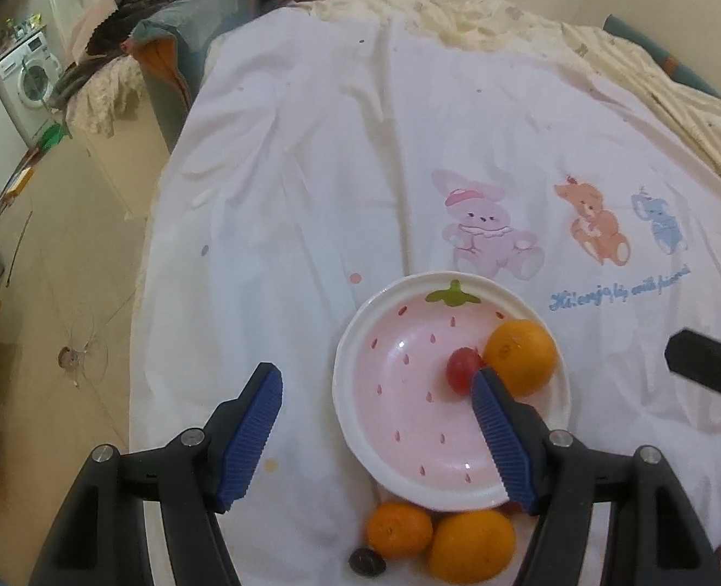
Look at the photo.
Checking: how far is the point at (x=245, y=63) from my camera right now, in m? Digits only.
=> 0.367
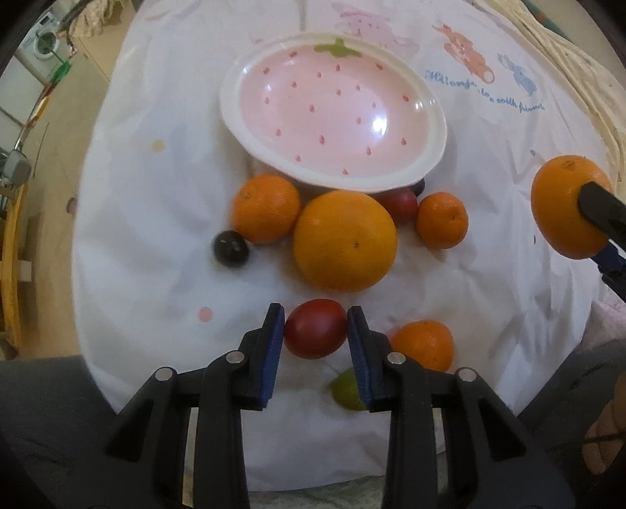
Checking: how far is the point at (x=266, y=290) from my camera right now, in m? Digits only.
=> 0.150
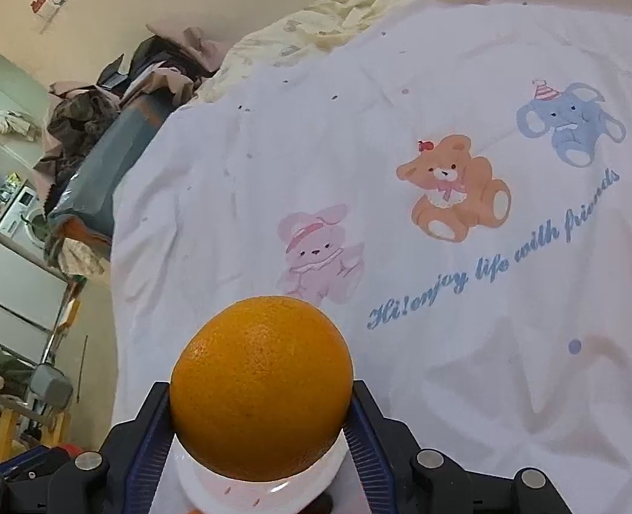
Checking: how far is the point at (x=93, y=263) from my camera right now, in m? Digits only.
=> 0.824
